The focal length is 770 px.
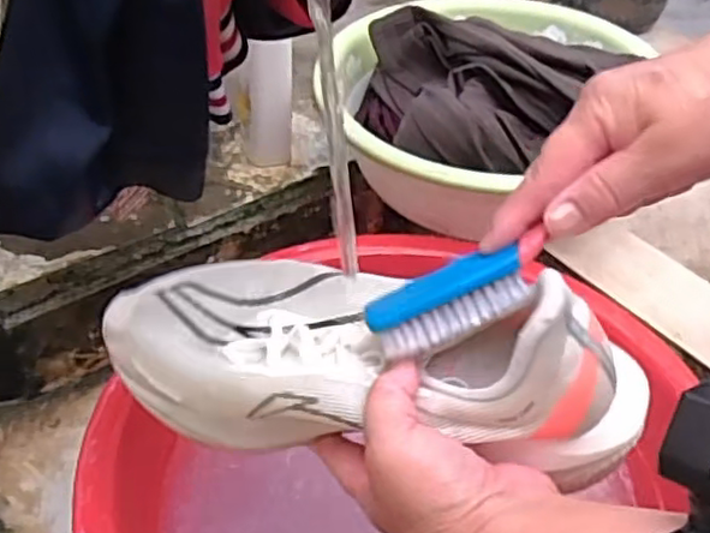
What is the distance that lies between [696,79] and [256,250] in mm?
552

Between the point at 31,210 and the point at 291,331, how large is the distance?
0.467 ft

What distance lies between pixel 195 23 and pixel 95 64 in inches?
1.88

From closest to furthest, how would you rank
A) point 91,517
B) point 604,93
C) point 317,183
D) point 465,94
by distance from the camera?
point 604,93 < point 91,517 < point 465,94 < point 317,183

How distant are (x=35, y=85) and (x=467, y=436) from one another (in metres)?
0.242

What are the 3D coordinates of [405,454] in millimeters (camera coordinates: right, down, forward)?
(21, 79, 325)

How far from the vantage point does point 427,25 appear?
750mm

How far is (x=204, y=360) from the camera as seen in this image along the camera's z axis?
403 mm

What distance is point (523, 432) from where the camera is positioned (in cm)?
33.2

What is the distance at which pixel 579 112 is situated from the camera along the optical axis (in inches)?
13.34

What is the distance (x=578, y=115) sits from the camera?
33.9 cm

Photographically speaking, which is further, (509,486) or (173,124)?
(173,124)

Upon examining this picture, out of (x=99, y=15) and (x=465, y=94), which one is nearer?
(x=99, y=15)

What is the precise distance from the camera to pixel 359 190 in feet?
2.839

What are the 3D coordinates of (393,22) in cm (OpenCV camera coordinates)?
(3.8, -24.2, 76.3)

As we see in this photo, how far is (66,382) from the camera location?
74.7 centimetres

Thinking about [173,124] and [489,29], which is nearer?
[173,124]

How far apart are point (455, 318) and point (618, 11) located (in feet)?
4.188

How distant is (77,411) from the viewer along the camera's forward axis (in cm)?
73.5

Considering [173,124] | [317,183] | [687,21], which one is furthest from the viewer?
[687,21]

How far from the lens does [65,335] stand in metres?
0.716

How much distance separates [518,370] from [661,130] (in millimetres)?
114

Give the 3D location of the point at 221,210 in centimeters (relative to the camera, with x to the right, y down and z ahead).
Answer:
(-13.6, -5.7, 78.4)
